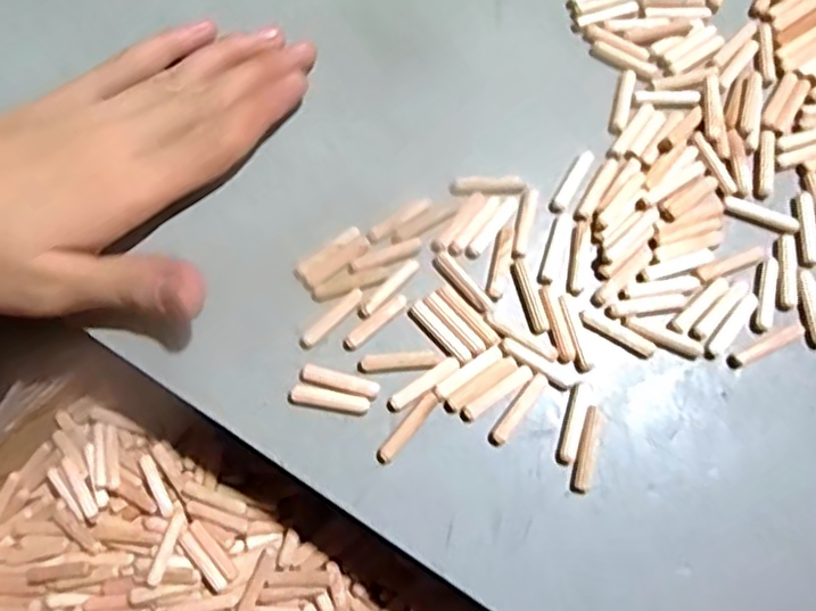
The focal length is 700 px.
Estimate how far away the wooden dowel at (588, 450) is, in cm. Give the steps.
Endpoints: (594, 406), (579, 494)
Actual size ≈ 3.3 cm
Apparent size = sqrt((594 - 579)^2 + (494 - 406)^2) = 89 px
Depth = focal length * actual size / apparent size = 700 * 3.3 / 89 = 26.0 cm
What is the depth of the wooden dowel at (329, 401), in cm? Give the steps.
Endpoints: (289, 392), (370, 408)
Actual size ≈ 3.1 cm
Apparent size = sqrt((370 - 289)^2 + (408 - 392)^2) = 83 px
Depth = focal length * actual size / apparent size = 700 * 3.1 / 83 = 26.1 cm
